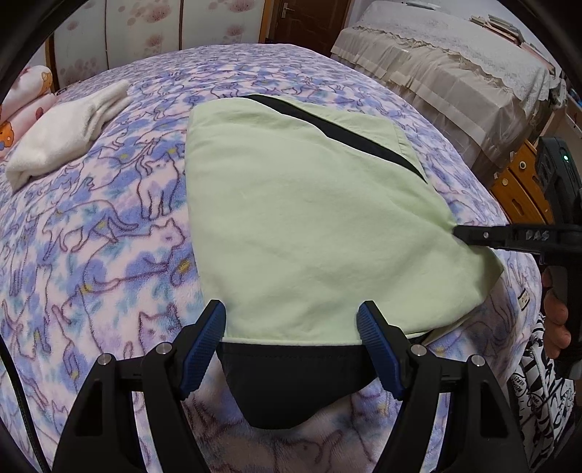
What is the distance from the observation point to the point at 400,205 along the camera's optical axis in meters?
0.174

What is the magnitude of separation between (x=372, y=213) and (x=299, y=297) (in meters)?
0.083

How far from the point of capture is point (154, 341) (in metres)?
0.131

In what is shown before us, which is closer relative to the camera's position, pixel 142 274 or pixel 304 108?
pixel 142 274

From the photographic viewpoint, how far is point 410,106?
476 millimetres

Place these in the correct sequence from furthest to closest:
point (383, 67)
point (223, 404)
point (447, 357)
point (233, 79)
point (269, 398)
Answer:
point (383, 67) > point (233, 79) > point (447, 357) > point (223, 404) > point (269, 398)

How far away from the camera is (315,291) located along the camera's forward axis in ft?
0.394

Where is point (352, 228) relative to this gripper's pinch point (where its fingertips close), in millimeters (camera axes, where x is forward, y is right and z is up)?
(15, 42, 47)

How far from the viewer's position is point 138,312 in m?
0.140

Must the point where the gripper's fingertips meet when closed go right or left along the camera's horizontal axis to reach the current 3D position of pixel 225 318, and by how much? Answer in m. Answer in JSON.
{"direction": "left", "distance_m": 0.033}

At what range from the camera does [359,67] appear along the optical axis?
1.100 m

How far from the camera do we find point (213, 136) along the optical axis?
18.6cm

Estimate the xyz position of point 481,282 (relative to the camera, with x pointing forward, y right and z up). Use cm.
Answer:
(15.7, 18.7, -3.5)

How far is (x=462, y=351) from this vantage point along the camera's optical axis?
15.9 centimetres

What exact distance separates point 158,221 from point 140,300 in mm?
78

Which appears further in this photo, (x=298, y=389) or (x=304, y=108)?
(x=304, y=108)

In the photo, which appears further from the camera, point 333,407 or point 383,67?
point 383,67

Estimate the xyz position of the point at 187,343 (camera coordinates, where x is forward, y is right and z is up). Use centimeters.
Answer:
(7.5, -4.0, -3.7)

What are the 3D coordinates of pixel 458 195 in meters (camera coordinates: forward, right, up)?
(0.290, 0.280, 0.086)

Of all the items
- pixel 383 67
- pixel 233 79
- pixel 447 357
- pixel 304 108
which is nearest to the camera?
pixel 447 357

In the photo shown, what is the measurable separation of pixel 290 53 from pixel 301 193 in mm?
1007

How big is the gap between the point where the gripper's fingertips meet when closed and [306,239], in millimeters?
41

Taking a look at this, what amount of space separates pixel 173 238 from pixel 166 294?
5.2cm

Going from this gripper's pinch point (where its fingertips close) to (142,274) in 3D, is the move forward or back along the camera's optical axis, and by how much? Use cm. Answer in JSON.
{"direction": "forward", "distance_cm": 2.6}

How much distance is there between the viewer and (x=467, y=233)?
0.544ft

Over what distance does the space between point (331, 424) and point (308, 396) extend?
0.184 feet

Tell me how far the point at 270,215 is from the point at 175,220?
10.7 cm
